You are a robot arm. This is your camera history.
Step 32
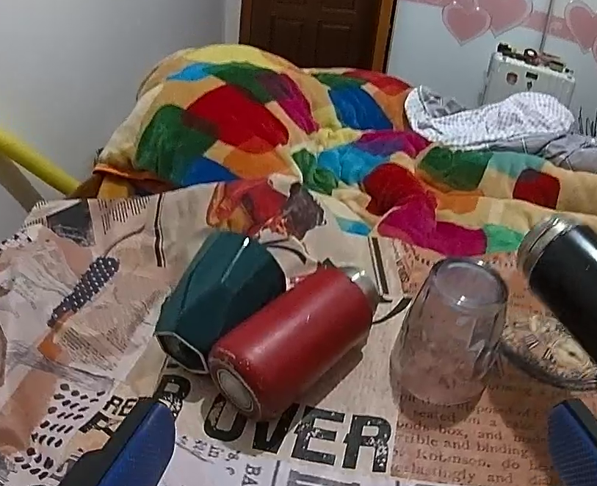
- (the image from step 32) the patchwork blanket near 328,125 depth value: 91.6 cm
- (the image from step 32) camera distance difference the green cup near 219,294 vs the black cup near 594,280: 6.9 cm
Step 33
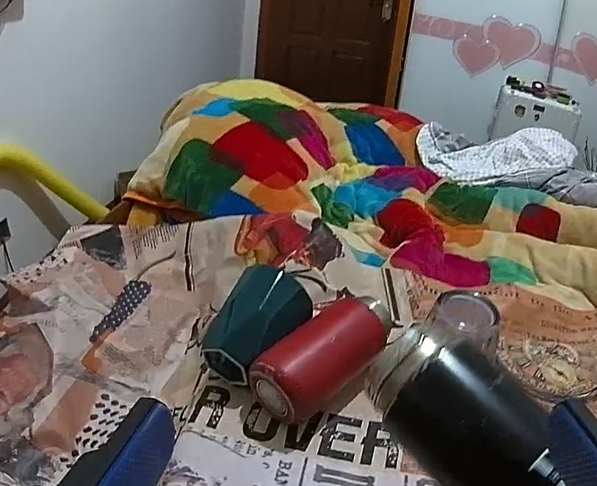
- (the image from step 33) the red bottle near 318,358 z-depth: 32.4 cm
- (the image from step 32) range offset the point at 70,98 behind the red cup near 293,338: 113.9 cm
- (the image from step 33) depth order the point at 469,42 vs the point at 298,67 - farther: the point at 298,67
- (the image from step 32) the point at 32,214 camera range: 64.1 cm
